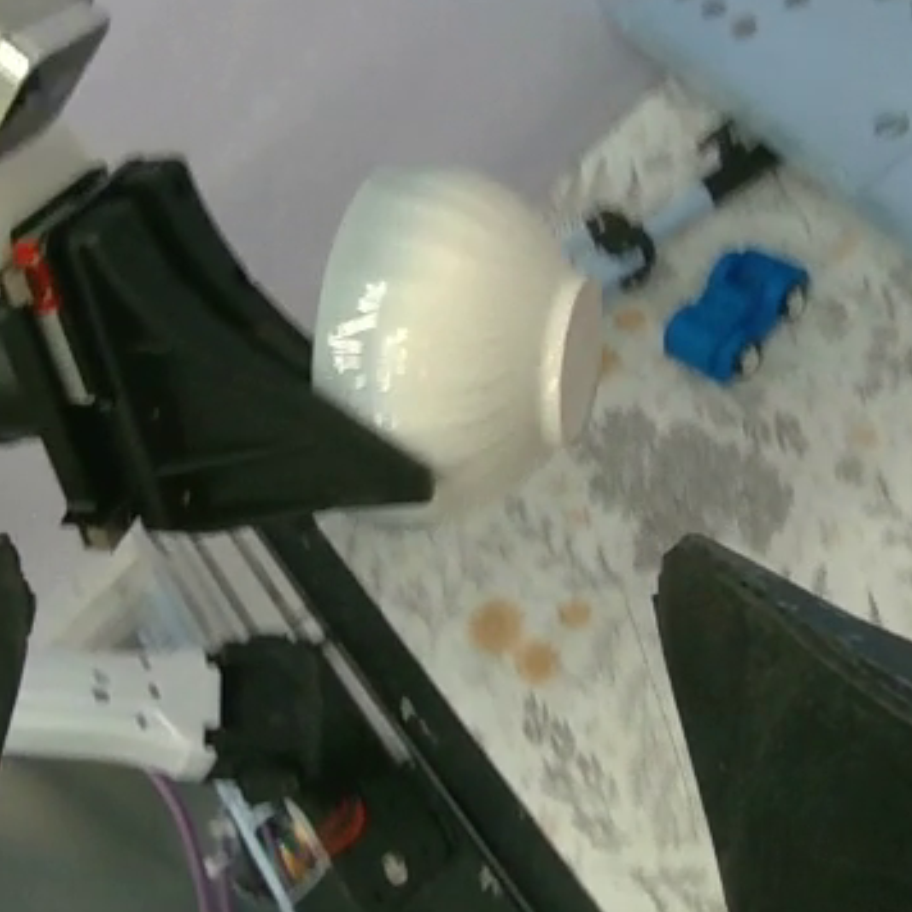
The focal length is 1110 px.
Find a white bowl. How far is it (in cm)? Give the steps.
Location: (459, 331)
Edge pixels: (445, 519), (472, 174)
Size in pixels = sqrt((472 - 445)^2 + (519 - 174)^2) = 346 px
Physical size ≈ 10.4 cm
Distance = focal length * physical size / size in pixels = 1110 * 10.4 / 346 = 33.4 cm
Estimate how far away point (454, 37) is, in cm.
84.0
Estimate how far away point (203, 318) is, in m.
0.31
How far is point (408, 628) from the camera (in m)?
0.77
